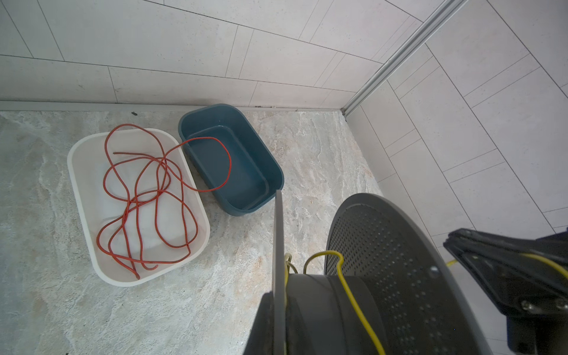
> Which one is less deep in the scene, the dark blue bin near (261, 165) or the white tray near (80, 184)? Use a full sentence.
Measured from the camera, the closer of the dark blue bin near (261, 165) and the white tray near (80, 184) is the white tray.
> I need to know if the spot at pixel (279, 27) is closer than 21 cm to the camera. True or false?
False.
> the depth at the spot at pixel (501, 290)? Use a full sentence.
The spot at pixel (501, 290) sits 16.3 cm from the camera.
